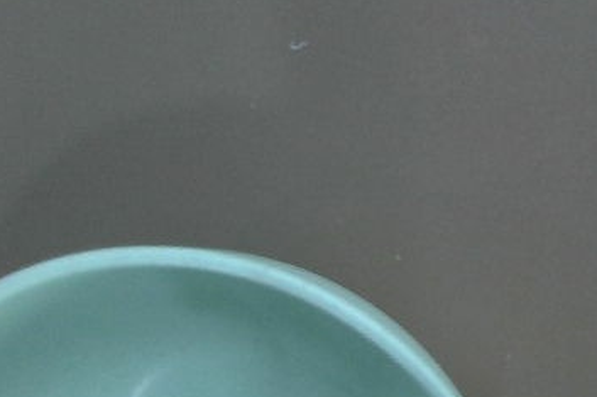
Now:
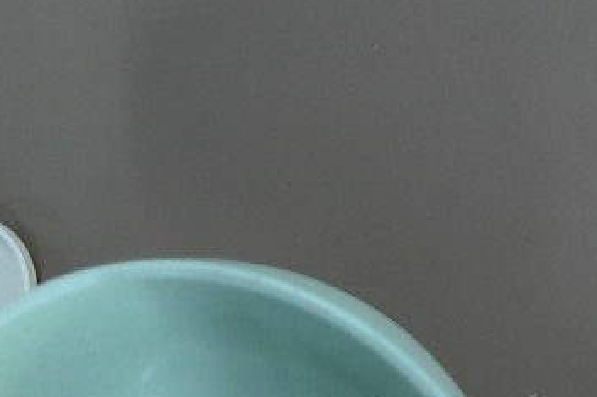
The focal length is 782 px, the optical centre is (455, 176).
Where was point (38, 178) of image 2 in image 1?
out of view
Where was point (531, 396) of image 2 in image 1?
[299, 41]
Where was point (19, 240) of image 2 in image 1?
out of view
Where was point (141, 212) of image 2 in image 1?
out of view
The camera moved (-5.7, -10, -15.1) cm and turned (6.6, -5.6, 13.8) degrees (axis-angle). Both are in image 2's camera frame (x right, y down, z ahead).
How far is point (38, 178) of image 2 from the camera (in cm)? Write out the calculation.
In image 1: out of view, so can't triangulate
Estimated depth ≈ 37.9 cm
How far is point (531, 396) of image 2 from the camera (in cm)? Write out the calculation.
In image 1: (299, 41)
Lens distortion: small
Corrected for the turn = (299, 41) rotated by (-6.6, 5.6, -13.8) degrees = (362, 164)
Parallax in y = 164 − 396 = -232 px
Pixels from centre = 164 − 176 = -12 px
Depth = (focal length × move down − pixels from centre × move ahead) / parallax = (782 × (-10) − (-12) × (-15.1)) / (-232) = (-7820 − 181.2) / (-232) = -8001.2 / (-232) = 34.5 cm
